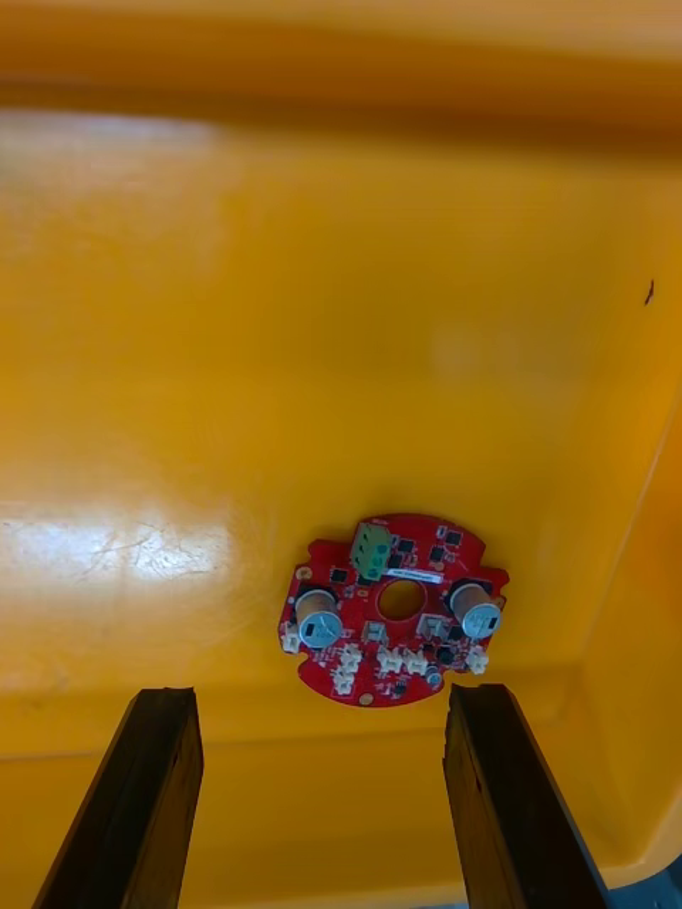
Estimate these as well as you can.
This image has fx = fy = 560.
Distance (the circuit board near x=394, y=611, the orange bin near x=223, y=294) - 5.6 in
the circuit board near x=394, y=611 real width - 3.4 in
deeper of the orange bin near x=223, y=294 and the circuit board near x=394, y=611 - The circuit board
